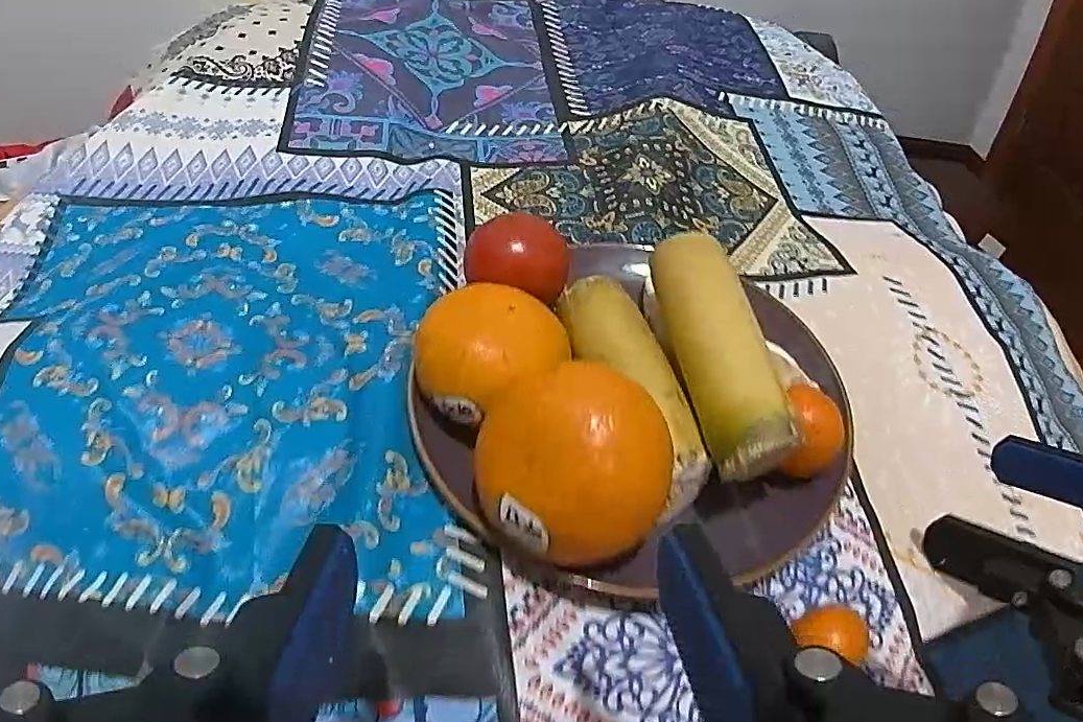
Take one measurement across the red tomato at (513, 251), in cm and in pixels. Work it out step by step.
Actual span ≈ 4.6 cm
Edges: (468, 239), (568, 267)
Span in pixels = √((568 − 468)² + (267 − 239)²) = 104 px
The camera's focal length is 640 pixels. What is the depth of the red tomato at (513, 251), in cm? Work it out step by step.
Depth = focal length × actual span ÷ span in pixels = 640 × 4.6 ÷ 104 = 28.3 cm
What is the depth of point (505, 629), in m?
0.207
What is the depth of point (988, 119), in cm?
161.2
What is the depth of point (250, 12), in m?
0.440
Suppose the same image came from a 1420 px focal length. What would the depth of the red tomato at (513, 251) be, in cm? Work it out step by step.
Depth = focal length × actual span ÷ span in pixels = 1420 × 4.6 ÷ 104 = 62.8 cm
